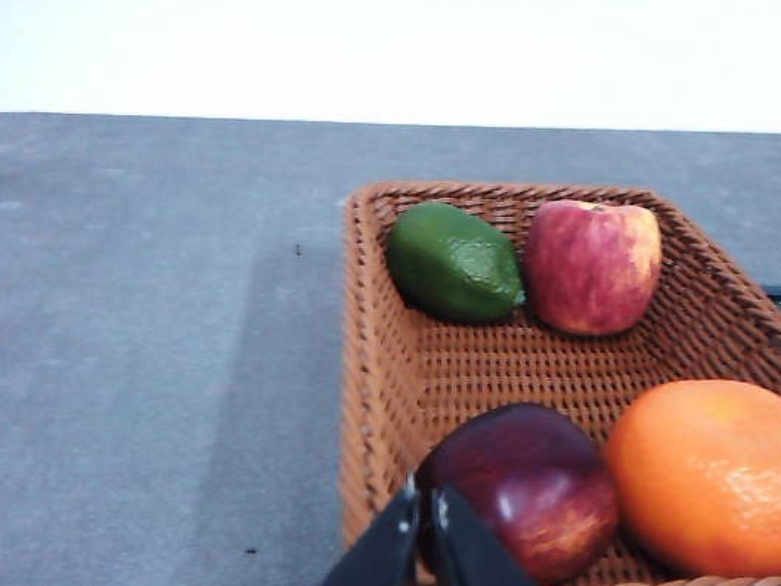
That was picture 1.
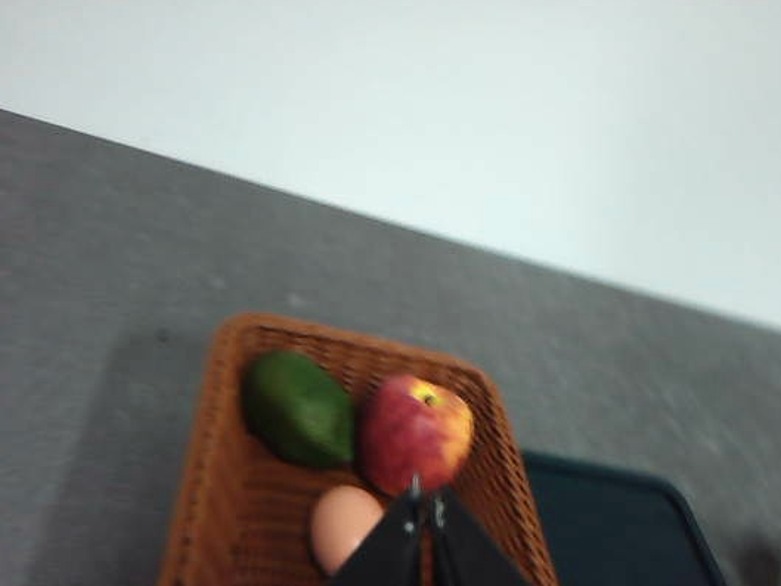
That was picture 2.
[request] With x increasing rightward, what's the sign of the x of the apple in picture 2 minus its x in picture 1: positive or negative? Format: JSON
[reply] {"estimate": "negative"}
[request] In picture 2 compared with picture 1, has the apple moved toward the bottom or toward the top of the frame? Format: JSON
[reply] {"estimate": "toward the bottom"}
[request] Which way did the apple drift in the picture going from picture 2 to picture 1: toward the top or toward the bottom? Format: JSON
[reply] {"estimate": "toward the top"}
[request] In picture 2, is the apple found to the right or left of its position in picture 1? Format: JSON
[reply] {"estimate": "left"}
